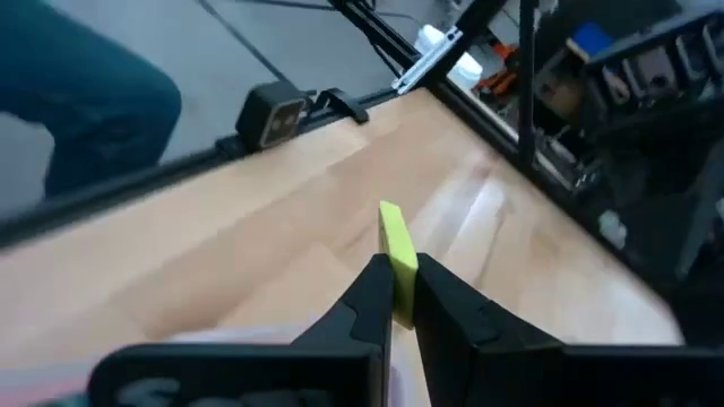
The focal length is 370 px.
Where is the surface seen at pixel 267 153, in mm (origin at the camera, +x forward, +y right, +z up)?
(316, -83, 45)

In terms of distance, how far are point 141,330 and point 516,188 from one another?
53.7cm

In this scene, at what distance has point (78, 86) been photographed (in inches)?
19.01

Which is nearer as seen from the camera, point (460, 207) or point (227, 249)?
point (227, 249)

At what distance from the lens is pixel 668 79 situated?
0.161m

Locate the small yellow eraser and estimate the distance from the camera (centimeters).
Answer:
(395, 244), 10.8 centimeters

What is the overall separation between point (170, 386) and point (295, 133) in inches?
13.17

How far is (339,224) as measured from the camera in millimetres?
309

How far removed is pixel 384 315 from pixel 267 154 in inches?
10.61

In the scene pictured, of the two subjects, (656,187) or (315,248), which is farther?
(315,248)

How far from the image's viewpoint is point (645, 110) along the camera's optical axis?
16.6cm

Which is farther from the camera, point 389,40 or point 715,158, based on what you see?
point 389,40

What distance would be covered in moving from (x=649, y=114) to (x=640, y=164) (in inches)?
0.88

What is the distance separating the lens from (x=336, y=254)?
284 mm

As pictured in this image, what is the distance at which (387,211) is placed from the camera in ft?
0.429

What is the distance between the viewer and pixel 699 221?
14.0 centimetres

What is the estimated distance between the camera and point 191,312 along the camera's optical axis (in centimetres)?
19.9

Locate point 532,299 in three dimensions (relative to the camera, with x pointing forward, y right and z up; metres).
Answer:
(0.397, 0.185, -0.103)
